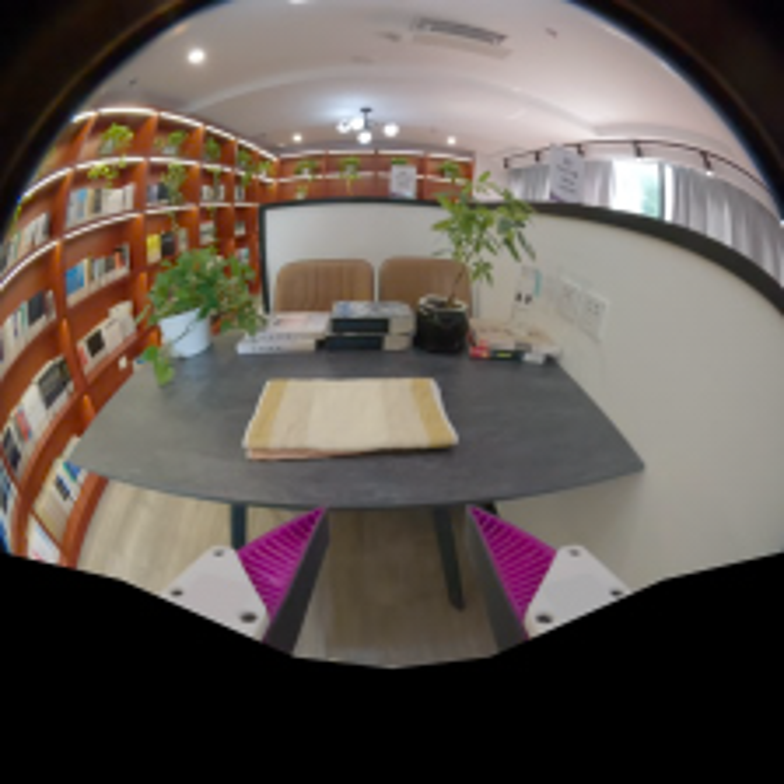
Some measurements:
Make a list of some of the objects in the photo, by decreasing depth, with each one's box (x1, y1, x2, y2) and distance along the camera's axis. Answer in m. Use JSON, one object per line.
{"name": "green plant", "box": [340, 158, 360, 192], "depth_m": 3.809}
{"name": "white paper sign", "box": [388, 164, 416, 200], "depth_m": 1.468}
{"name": "brown chair", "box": [378, 256, 472, 312], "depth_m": 1.244}
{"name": "brown chair", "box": [273, 259, 374, 312], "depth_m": 1.165}
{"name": "book", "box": [322, 332, 413, 350], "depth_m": 0.738}
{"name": "black plant pot", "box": [413, 294, 469, 354], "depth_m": 0.730}
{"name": "book", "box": [332, 301, 416, 336], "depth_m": 0.720}
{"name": "white plant pot", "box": [161, 308, 210, 357], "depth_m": 0.681}
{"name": "green plant", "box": [136, 248, 266, 385], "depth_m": 0.626}
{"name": "white paper sign", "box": [550, 147, 584, 203], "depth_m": 0.623}
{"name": "white wall socket", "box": [578, 290, 609, 340], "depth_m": 0.584}
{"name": "folded beige striped cloth", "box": [242, 378, 458, 458], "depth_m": 0.492}

